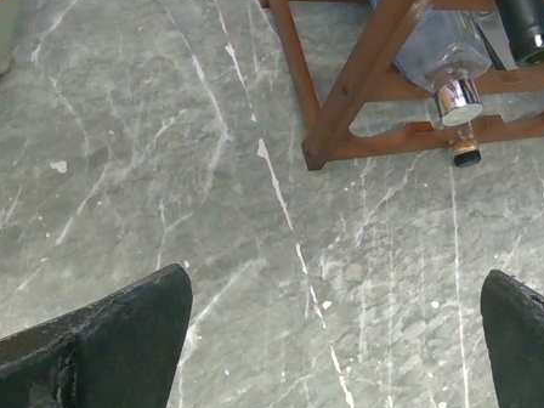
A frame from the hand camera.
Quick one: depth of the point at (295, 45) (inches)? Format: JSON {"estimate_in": 21.2}
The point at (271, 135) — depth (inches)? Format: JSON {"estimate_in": 21.1}
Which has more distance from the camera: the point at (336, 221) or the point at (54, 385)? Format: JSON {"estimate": "point at (336, 221)"}
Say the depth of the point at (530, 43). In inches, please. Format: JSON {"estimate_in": 11.9}
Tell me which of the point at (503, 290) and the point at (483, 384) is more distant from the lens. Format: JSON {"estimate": "point at (483, 384)"}
